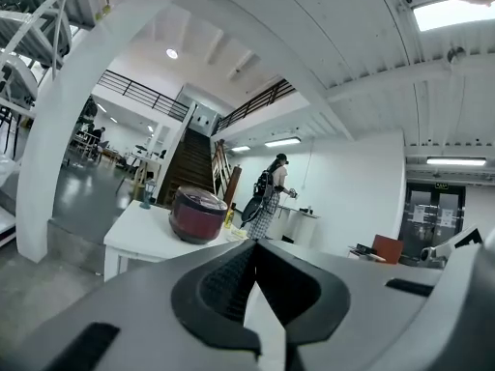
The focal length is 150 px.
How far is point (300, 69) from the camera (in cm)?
161.7
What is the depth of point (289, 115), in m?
2.544
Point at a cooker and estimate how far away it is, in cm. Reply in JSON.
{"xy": [197, 214], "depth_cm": 56.8}
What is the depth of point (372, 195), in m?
2.018
